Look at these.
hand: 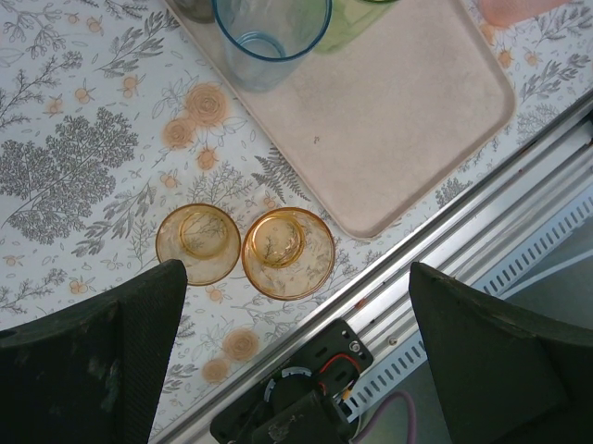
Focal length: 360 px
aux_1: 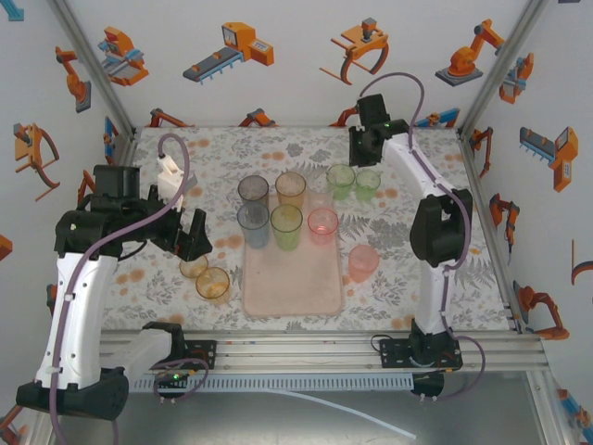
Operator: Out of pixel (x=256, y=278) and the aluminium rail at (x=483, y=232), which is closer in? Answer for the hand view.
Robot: pixel (x=256, y=278)
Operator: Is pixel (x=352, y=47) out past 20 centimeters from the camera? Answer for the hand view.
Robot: Yep.
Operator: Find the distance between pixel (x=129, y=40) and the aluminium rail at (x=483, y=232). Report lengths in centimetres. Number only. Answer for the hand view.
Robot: 45.7
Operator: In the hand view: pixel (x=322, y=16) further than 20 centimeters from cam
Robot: Yep.
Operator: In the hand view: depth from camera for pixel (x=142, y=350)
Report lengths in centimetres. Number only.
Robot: 10.8
